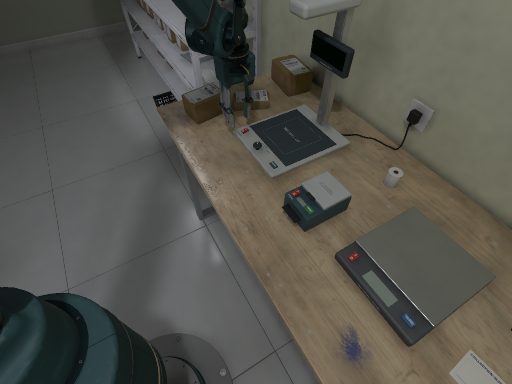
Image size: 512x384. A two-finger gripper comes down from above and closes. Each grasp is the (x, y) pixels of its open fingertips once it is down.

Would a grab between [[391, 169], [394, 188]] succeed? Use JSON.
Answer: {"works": true}

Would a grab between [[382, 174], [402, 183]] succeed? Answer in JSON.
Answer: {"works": true}

